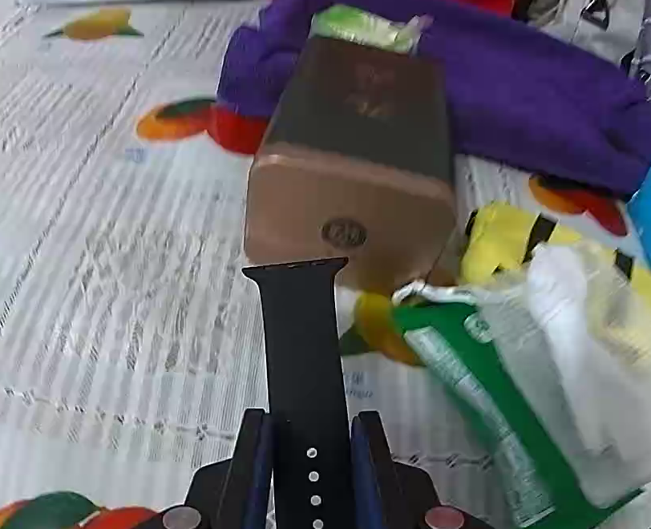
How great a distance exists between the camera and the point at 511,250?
21.2 cm

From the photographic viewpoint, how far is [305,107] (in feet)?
0.65

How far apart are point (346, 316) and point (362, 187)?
59mm

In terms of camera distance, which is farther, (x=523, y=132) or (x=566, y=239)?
(x=523, y=132)

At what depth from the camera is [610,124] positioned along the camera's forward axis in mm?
382

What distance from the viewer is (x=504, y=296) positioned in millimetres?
191

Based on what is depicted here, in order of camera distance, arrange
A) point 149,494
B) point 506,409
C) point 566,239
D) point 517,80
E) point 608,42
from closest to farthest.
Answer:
point 149,494, point 506,409, point 566,239, point 517,80, point 608,42

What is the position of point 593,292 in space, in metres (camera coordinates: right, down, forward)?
(0.115, 0.010, 0.189)

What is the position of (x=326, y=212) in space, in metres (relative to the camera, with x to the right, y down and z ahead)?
(0.000, -0.020, 0.189)

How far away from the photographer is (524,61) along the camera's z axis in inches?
16.65

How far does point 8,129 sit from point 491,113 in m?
0.30

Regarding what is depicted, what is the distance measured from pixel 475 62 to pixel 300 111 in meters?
0.28

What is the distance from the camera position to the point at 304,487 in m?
0.11

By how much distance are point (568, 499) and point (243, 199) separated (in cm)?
19.8

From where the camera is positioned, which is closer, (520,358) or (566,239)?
(520,358)

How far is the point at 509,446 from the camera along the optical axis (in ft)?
0.54

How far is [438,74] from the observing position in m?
0.24

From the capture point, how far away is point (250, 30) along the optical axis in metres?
0.27

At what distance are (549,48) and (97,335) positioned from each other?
0.47m

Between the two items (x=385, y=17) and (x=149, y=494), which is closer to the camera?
(x=149, y=494)

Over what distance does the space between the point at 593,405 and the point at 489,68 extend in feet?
1.10

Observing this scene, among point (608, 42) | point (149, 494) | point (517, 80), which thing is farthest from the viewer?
point (608, 42)

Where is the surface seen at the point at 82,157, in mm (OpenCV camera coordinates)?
(-134, -62, 247)
